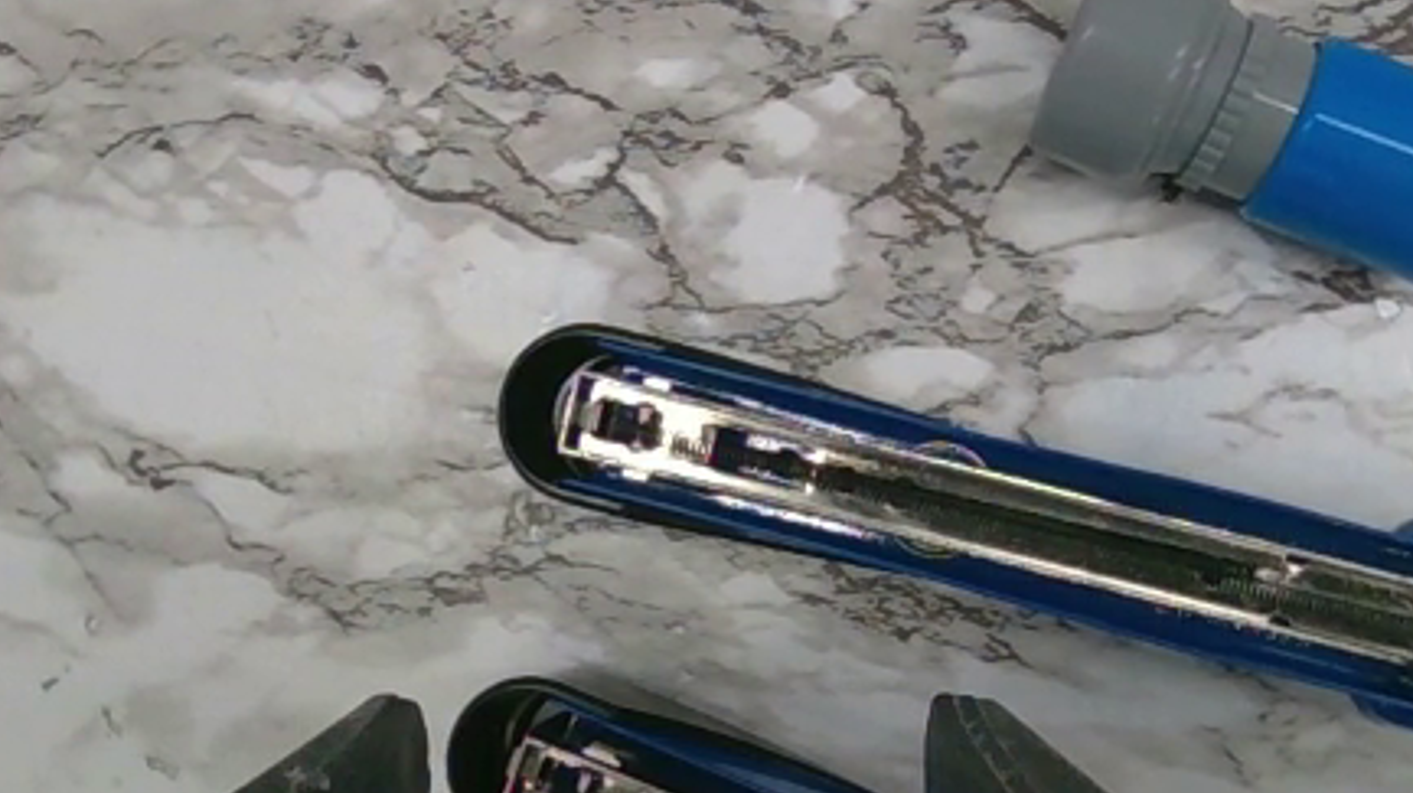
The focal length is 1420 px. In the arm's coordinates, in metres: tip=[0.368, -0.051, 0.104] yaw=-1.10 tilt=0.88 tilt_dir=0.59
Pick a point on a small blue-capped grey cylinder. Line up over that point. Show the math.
Small blue-capped grey cylinder: pixel (1355, 155)
Where the gripper would land: (774, 659)
Gap right in the picture ≈ 0.085 m
Gap up in the picture ≈ 0.074 m
Picture right, in the arm's axes = (cos(yaw), sin(yaw)) = (cos(-1.10), sin(-1.10)) = (0.454, -0.891)
Picture up, in the arm's axes = (-sin(yaw), cos(yaw)) = (0.891, 0.454)
Move = gap right × picture right + gap up × picture up = 0.085 × (0.454, -0.891) + 0.074 × (0.891, 0.454) = (0.105, -0.042) m
Goal = tip + move = (0.368, -0.051) + (0.105, -0.042) = (0.473, -0.093) m
Length of the move = √(0.105² + (-0.042)²) = 0.113 m
Lined up before moving (within 0.02 m)? 0.113 ≥ 0.02, so no
